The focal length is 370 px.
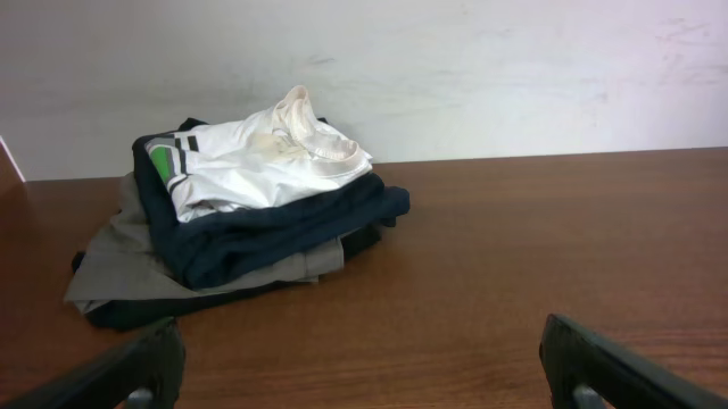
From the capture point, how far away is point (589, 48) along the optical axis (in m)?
0.564

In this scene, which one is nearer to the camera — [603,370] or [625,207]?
[603,370]

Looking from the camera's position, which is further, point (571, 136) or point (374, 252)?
point (571, 136)

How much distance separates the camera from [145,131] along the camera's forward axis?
59.8cm

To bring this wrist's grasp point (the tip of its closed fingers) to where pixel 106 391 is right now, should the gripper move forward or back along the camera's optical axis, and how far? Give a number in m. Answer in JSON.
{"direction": "back", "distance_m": 0.028}

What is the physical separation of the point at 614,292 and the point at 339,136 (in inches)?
13.16

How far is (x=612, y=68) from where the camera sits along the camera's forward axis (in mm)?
579

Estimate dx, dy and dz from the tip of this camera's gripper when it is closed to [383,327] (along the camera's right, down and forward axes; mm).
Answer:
(16, 73, 226)

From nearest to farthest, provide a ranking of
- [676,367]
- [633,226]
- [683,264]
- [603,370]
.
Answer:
1. [603,370]
2. [676,367]
3. [683,264]
4. [633,226]

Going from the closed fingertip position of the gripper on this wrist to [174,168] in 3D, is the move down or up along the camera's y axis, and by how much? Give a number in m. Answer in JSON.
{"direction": "up", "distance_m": 0.073}

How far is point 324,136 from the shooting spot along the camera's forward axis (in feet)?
1.494

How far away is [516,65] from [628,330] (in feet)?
1.366

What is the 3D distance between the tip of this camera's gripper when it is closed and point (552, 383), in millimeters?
48

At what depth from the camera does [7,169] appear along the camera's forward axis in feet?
1.980

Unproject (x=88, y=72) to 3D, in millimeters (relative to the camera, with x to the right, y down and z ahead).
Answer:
(-421, -202, 553)

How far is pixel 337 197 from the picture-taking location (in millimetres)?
409

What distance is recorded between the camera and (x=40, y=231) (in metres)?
0.483

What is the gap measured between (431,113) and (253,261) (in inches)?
15.17

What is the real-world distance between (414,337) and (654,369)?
0.849ft

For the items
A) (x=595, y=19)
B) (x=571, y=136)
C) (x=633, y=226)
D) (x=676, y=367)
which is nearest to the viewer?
(x=676, y=367)

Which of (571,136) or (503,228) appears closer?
(503,228)

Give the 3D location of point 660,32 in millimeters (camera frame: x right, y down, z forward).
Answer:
(449, -265, 557)

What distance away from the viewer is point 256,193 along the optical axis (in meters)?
0.386

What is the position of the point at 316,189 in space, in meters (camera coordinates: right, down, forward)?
(-0.054, -0.018, 0.410)

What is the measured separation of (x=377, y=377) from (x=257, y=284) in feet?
0.478

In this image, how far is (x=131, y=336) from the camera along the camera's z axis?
32.0 centimetres

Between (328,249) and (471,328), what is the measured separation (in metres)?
0.155
